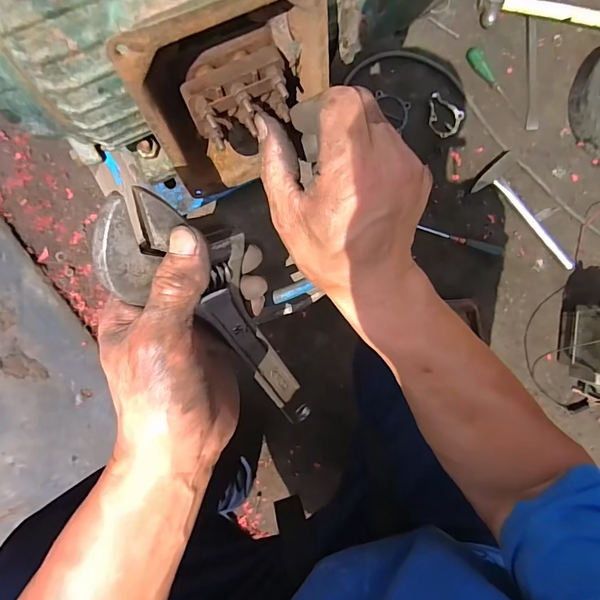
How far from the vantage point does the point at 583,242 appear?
0.819 metres

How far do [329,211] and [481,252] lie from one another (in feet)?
2.296

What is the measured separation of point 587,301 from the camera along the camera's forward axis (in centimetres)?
80.7

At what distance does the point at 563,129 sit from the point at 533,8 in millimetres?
259

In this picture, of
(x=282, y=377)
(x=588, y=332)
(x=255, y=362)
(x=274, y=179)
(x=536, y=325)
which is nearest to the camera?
(x=274, y=179)

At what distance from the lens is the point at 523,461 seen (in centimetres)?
27.6

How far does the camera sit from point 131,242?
195mm

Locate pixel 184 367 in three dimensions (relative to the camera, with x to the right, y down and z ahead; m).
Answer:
(-0.055, 0.033, 0.192)

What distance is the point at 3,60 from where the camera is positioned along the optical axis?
18.7 cm

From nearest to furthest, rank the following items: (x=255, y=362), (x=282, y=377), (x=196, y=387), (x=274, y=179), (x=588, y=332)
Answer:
(x=196, y=387)
(x=274, y=179)
(x=255, y=362)
(x=282, y=377)
(x=588, y=332)

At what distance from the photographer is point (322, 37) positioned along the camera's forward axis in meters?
0.202

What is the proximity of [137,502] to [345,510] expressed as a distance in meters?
0.303

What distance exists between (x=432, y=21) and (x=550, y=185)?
1.411 feet

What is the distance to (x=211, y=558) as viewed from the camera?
38.6 centimetres

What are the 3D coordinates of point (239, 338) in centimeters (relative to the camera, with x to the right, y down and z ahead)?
(-4.2, 2.9, 28.2)

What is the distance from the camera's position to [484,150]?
0.824 m

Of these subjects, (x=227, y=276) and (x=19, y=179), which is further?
(x=19, y=179)

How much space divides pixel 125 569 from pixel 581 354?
829mm

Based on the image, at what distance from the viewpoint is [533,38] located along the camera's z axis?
84.9 cm

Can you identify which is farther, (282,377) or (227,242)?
(282,377)

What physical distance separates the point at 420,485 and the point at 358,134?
1.437ft

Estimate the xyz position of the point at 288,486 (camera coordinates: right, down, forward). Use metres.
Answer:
(-0.019, 0.362, 0.747)

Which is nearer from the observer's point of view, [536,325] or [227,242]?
[227,242]
